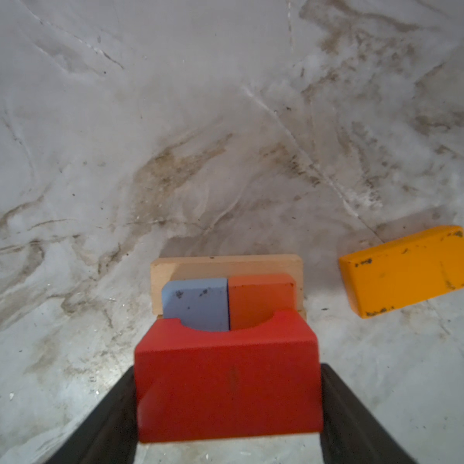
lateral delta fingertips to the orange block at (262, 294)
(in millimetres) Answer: 15 millimetres right
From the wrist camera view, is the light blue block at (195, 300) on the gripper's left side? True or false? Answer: True
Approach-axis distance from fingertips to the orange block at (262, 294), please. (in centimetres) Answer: Approx. 2.7 centimetres
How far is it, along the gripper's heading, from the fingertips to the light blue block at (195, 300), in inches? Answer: Approx. 1.0 inches
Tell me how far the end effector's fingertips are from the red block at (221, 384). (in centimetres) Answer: Approx. 1.1 centimetres
